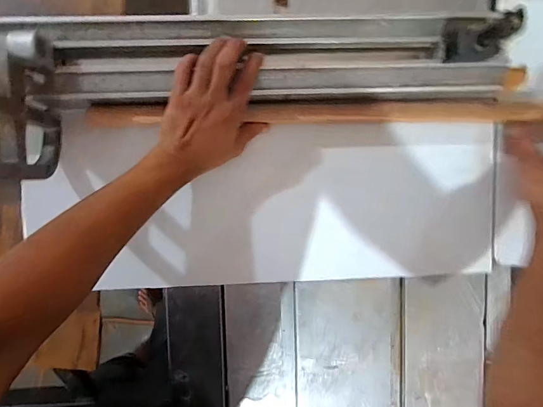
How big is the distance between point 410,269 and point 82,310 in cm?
46.2

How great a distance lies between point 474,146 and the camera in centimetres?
49.5

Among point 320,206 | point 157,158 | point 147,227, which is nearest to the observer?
point 157,158

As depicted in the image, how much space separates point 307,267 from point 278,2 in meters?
0.344

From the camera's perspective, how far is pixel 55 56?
35.7 centimetres

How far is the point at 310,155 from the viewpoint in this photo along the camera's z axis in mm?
467

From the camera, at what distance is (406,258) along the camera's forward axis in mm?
504

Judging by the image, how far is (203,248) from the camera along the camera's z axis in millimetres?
462

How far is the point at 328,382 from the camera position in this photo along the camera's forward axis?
0.495 metres

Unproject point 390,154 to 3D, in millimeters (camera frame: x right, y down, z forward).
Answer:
(154, -64, 481)

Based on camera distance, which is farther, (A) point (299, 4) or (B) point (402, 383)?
(B) point (402, 383)

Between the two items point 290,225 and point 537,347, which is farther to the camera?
point 290,225

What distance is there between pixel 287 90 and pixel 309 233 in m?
0.185

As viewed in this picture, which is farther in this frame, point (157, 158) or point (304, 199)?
point (304, 199)

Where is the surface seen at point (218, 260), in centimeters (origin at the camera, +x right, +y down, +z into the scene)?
(-7.1, 7.6, 46.7)

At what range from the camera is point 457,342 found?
1.694 ft

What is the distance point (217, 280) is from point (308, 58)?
295mm

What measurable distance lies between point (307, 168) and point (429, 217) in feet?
0.597

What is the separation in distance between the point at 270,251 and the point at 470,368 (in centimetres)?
32.1

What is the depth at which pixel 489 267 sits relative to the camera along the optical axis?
0.511 meters

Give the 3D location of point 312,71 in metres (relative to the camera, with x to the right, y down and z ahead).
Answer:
(0.046, -0.150, 0.412)

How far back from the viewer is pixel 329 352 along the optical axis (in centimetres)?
49.1

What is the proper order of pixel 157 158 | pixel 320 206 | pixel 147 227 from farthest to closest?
pixel 320 206 > pixel 147 227 > pixel 157 158
